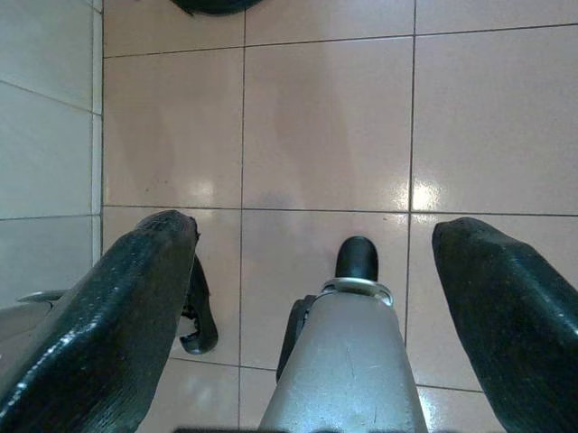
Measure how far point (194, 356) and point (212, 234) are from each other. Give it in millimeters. 239 millimeters
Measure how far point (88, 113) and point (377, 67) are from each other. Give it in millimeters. 541 millimeters
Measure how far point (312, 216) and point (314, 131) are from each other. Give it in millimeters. 149 millimeters
